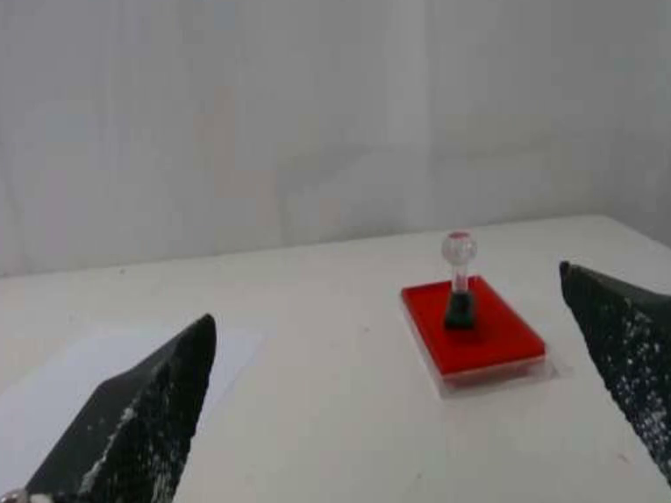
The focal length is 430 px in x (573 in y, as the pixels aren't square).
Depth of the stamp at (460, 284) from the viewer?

I'd say 38.1 centimeters.

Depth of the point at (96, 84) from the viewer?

I'd say 59.1 centimeters.

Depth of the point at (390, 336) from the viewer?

I'd say 40.8 centimeters.

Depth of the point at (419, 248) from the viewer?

I'd say 57.1 centimeters.

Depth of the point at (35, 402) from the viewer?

I'd say 37.7 centimeters.

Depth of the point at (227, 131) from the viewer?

I'd say 59.7 centimeters.

